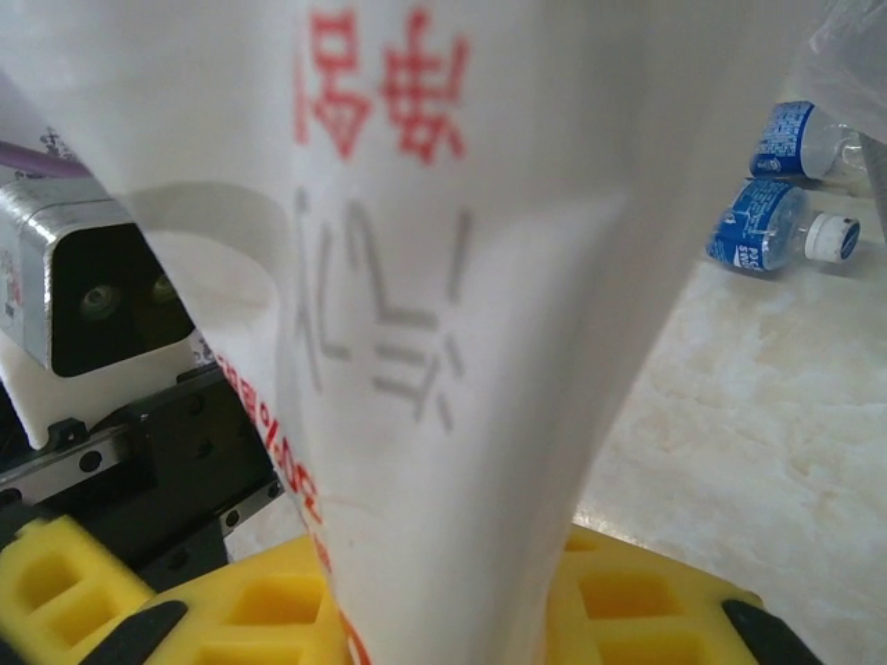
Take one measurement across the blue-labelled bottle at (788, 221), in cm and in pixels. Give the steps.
Real size ≈ 5.7 cm
Edge pixels: (773, 268), (800, 188)
Apparent size = √((800 − 773)² + (268 − 188)²) = 84 px
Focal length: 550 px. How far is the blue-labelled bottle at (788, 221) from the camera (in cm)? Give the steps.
Distance = focal length × real size / apparent size = 550 × 5.7 / 84 = 37.3 cm
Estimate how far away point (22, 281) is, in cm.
12.2
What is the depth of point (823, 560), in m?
0.319
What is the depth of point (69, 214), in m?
0.117
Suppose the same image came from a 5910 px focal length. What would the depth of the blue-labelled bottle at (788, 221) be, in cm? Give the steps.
Distance = focal length × real size / apparent size = 5910 × 5.7 / 84 = 401.0 cm
